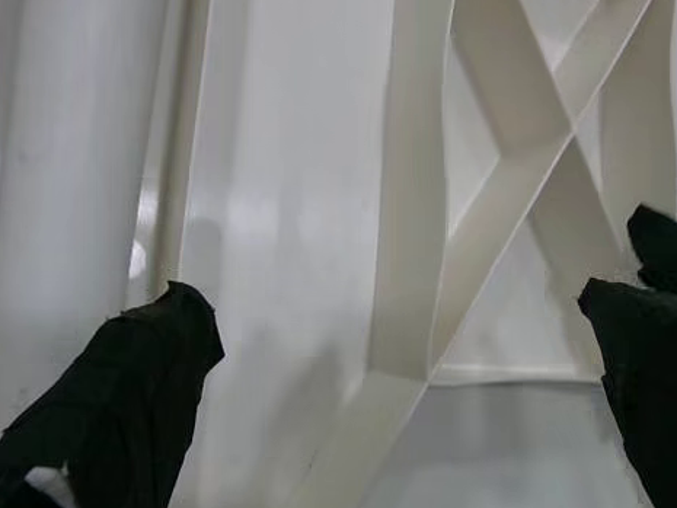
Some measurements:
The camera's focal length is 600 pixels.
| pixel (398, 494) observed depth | 18.4 cm |
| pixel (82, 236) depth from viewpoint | 13.8 cm |
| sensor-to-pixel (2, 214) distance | 13.5 cm |
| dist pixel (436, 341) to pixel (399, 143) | 6.5 cm |
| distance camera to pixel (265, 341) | 17.9 cm |
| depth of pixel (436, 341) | 17.7 cm |
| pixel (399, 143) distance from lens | 19.3 cm |
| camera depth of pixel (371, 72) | 19.9 cm |
